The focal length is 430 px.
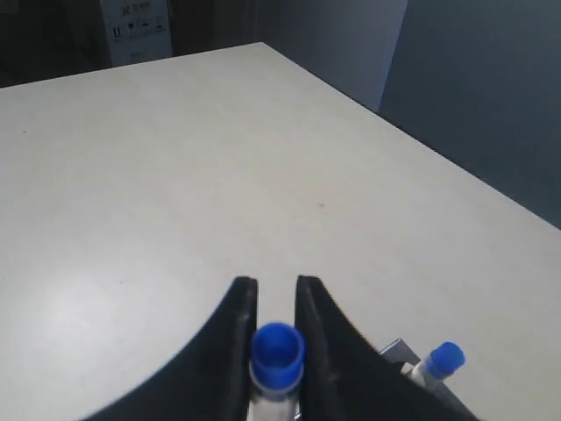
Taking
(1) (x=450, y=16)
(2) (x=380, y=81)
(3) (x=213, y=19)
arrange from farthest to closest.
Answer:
1. (3) (x=213, y=19)
2. (2) (x=380, y=81)
3. (1) (x=450, y=16)

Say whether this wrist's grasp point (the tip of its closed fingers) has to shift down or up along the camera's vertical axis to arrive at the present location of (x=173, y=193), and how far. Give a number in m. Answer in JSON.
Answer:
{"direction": "up", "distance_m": 0.031}

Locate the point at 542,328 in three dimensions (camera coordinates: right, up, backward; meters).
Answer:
(0.219, -0.113, -0.363)

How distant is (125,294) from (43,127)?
0.922ft

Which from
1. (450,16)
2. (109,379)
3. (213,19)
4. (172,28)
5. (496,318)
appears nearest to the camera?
(109,379)

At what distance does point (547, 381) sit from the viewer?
1.069 ft

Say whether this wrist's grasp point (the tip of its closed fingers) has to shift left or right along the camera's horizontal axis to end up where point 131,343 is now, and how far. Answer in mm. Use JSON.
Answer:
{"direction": "left", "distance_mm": 107}

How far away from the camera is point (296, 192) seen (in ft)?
1.542

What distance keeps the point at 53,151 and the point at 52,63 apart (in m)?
1.265

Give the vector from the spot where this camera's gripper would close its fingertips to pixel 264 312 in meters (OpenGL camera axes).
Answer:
(-0.012, -0.065, -0.227)

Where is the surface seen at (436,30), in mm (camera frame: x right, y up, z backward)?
(309, 320, -860)

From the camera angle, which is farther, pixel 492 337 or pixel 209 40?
pixel 209 40

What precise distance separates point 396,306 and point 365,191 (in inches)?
6.01

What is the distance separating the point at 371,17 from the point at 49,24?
111.1cm

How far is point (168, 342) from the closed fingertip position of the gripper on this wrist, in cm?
22.9

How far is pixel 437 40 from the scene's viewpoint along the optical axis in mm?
865

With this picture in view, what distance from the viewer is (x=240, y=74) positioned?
27.06 inches

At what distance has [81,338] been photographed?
31.5cm

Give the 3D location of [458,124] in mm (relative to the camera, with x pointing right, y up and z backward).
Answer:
(362, 137, -881)

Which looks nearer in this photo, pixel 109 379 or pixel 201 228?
pixel 109 379

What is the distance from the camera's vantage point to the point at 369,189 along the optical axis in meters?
0.488

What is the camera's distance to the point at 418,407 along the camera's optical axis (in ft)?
0.205

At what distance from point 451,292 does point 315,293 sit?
0.321 m

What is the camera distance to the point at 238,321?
9.0cm

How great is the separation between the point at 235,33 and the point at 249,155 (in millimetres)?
1199

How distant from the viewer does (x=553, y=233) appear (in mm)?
458
